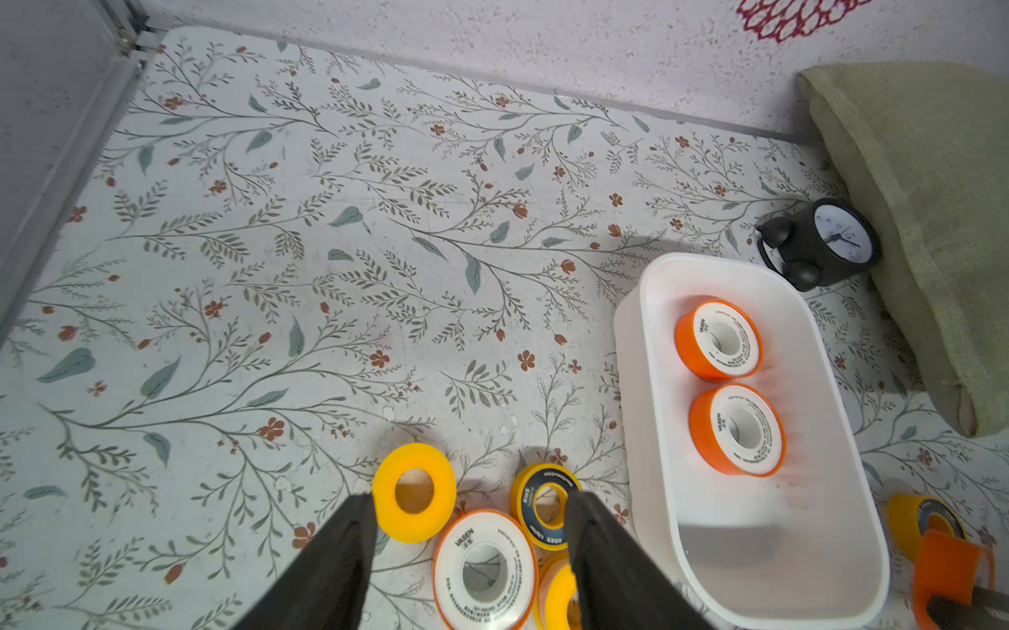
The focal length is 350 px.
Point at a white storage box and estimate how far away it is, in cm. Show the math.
Pixel: (775, 545)
Edges: (629, 481), (845, 414)
Size in pixels = sqrt((845 - 629)**2 + (481 - 414)**2) = 226 px
Real size ~ 17.2 cm
Depth = focal length * real size / size in pixels = 350 * 17.2 / 226 = 26.6 cm
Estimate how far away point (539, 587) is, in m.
0.254
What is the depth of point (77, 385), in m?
0.251
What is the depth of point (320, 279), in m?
0.305
